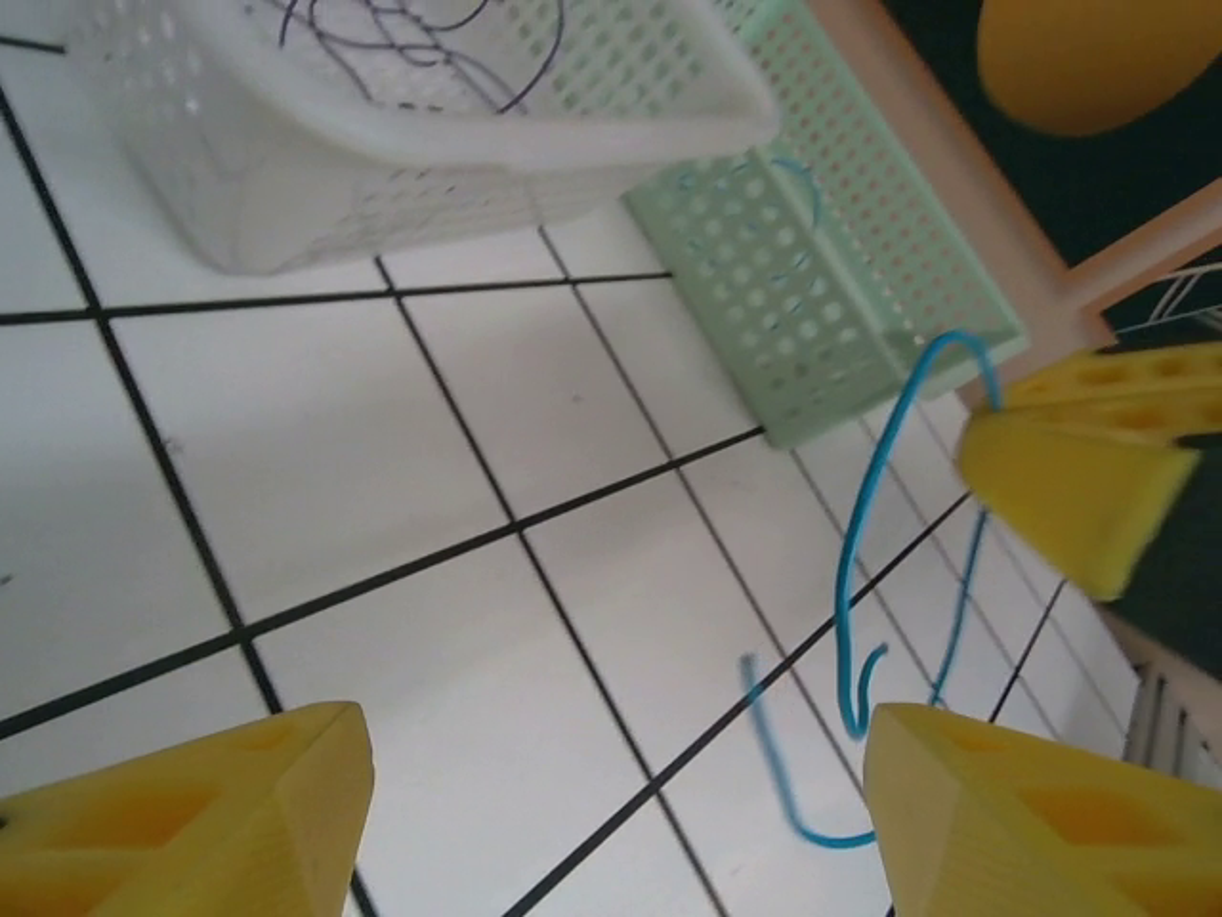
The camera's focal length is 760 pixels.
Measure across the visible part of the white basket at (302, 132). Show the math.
Physical size: about 23.1 cm
Edges: (121, 136), (770, 136)
Size in pixels = 770 - 121 = 649 px
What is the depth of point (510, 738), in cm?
23.0
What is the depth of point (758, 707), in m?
0.304
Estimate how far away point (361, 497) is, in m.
0.236
